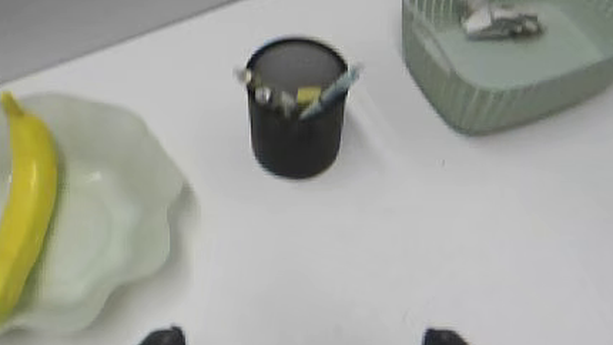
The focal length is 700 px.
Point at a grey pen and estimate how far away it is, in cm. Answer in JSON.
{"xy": [351, 74], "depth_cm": 50.5}
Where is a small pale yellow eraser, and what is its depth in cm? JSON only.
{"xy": [307, 94], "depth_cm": 53.8}
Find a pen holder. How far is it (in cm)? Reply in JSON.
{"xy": [294, 148], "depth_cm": 55.8}
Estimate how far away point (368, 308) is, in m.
0.547
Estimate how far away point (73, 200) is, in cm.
58.7
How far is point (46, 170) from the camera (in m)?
0.559
